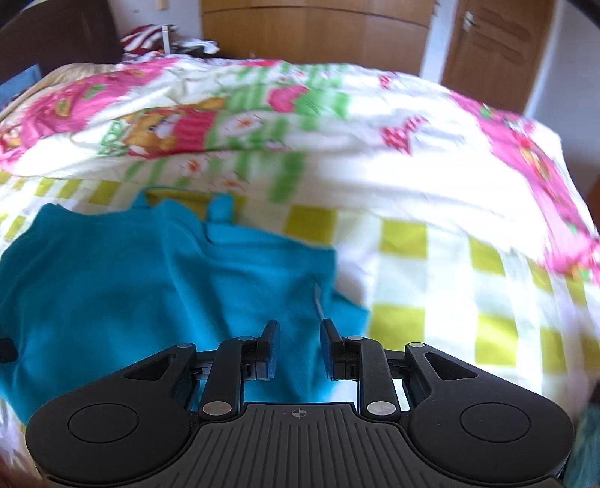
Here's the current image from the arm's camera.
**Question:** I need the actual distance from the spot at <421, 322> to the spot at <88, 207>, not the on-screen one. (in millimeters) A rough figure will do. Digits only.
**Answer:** 484

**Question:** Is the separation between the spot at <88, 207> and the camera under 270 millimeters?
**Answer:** no

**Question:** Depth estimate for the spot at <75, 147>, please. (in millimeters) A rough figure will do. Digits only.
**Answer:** 417

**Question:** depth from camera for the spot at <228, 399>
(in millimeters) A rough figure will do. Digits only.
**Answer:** 60

